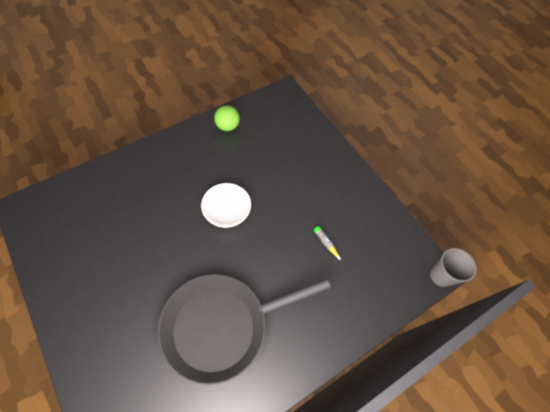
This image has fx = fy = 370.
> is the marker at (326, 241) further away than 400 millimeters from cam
yes
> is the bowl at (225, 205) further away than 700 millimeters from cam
yes
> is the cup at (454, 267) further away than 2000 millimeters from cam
no
